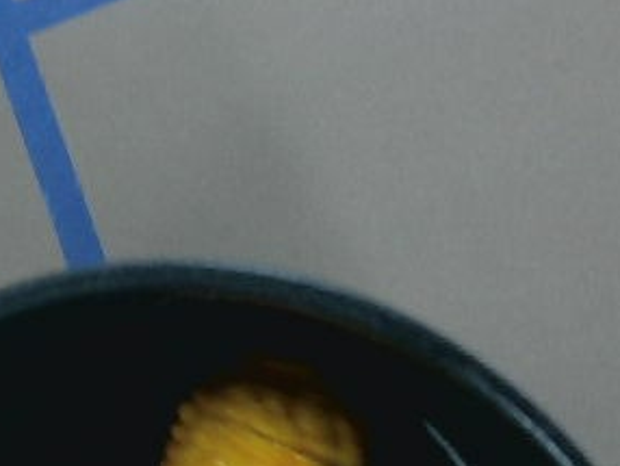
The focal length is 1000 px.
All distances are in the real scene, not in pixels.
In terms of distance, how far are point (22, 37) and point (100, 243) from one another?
0.189 ft

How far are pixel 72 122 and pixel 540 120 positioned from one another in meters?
0.116

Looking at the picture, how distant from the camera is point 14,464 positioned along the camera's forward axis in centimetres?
22.3

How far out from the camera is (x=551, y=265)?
25.1 centimetres

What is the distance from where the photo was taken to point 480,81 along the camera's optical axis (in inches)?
10.07

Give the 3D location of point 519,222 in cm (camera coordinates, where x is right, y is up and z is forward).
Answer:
(5.0, 0.2, 25.2)

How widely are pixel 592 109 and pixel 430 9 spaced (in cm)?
4.6

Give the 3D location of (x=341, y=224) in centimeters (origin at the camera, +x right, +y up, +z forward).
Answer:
(0.8, 0.2, 25.2)

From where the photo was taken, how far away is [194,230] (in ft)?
0.822

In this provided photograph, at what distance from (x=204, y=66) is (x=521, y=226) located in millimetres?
88

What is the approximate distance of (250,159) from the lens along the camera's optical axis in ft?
0.830

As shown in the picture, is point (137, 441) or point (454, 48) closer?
point (137, 441)

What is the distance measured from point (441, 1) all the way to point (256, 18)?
0.046 meters

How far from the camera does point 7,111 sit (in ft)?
0.832

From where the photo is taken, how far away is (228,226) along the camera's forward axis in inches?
9.88

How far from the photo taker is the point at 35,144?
0.253m

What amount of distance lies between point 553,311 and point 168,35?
0.385 ft

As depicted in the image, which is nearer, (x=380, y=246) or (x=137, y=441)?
(x=137, y=441)

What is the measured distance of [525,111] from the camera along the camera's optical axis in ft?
0.837

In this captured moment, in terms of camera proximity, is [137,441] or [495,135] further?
[495,135]

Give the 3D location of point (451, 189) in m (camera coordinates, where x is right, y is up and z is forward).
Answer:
(0.034, 0.010, 0.253)
